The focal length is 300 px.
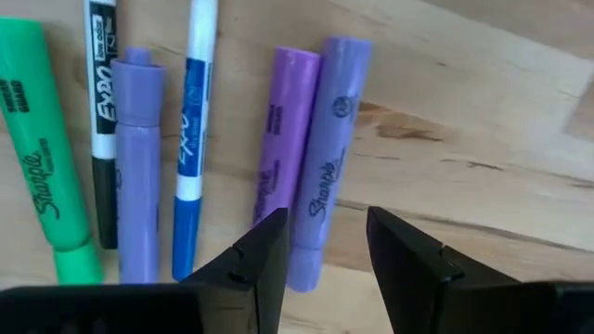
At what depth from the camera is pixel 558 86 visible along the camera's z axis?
12.9 cm

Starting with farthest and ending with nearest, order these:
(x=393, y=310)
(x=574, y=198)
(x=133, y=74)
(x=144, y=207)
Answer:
(x=574, y=198)
(x=144, y=207)
(x=133, y=74)
(x=393, y=310)

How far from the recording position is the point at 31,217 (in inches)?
5.41

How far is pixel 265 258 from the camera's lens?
2.74 inches

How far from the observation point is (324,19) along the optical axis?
114mm

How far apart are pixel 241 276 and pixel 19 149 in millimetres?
109

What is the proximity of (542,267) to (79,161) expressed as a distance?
237 millimetres

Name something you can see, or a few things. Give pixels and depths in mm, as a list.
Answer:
- purple highlighter (323,152): 119 mm

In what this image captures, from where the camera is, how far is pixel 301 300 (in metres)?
0.165

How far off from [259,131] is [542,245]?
160 mm

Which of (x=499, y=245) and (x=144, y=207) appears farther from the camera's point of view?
(x=499, y=245)

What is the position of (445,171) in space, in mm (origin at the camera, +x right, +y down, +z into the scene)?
(69, 1, 141)

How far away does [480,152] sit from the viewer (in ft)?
0.454

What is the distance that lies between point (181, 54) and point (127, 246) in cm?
8.5

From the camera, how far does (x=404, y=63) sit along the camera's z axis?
0.122m

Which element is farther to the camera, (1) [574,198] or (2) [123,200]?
(1) [574,198]

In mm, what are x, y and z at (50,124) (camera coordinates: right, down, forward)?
(-95, -17, 114)

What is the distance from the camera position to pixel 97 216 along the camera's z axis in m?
0.133
